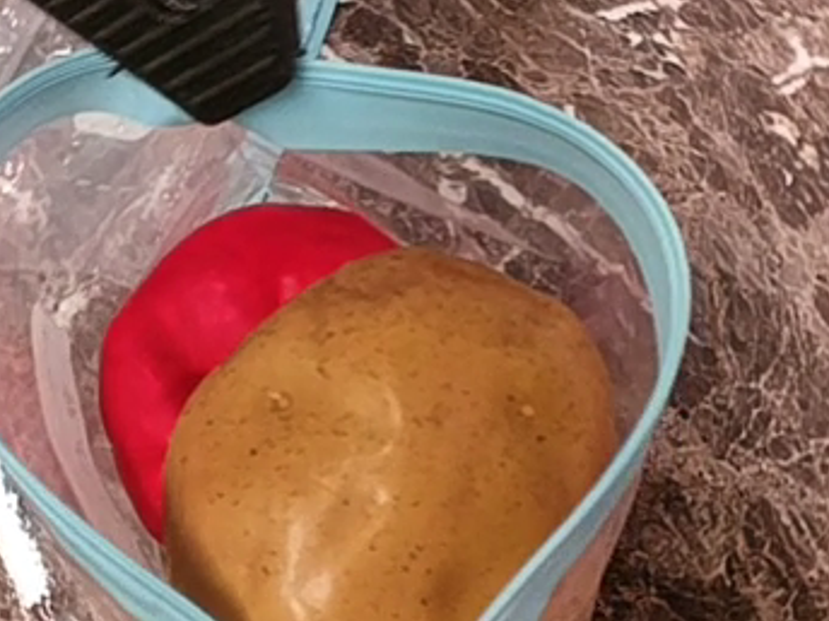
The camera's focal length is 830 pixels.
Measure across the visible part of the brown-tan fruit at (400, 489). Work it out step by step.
True size ≈ 4.8 cm
Endpoints: (226, 362), (514, 573)
Apparent size = √((514 − 226)² + (573 − 362)²) = 357 px
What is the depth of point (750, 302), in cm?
24.3
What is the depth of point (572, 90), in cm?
27.1
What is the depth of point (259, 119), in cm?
10.9
